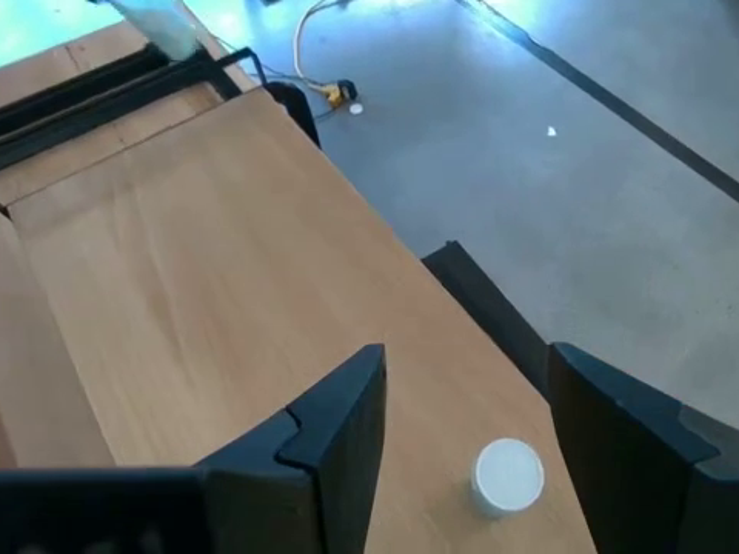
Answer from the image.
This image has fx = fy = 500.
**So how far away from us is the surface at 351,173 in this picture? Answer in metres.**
1.73 m.

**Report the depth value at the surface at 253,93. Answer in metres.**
0.41 m.

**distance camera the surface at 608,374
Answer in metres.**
0.08 m.

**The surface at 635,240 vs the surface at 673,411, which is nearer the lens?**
The surface at 673,411.

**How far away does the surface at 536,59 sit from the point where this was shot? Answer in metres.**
1.94 m.

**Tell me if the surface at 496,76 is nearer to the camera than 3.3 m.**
Yes.

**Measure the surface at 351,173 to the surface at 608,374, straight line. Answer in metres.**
1.69 m.

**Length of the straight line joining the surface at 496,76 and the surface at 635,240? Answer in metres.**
0.87 m.

